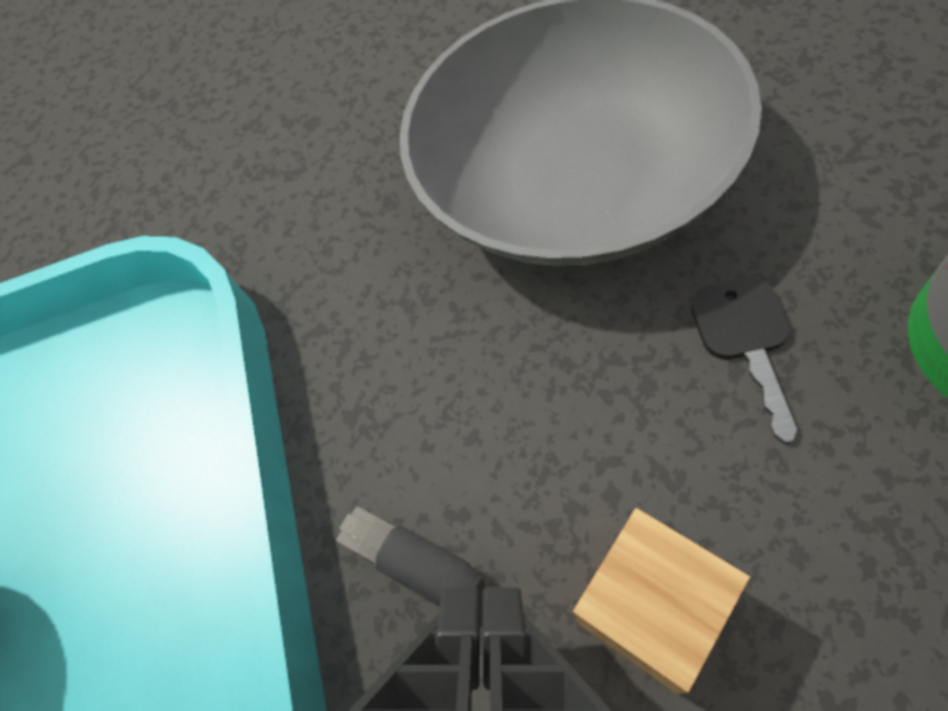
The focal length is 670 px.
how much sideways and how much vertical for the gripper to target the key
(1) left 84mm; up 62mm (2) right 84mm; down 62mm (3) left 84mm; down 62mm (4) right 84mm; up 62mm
4
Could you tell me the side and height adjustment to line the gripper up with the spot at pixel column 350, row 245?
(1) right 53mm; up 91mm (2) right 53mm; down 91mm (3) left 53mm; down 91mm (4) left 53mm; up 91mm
4
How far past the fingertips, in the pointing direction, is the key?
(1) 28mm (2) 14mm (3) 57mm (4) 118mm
3
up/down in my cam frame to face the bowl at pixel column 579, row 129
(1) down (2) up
2
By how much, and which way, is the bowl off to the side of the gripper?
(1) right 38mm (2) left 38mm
1
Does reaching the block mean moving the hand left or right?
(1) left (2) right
2
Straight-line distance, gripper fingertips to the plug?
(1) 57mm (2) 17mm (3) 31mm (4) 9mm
3
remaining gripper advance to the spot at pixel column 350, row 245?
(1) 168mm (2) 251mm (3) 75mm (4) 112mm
4
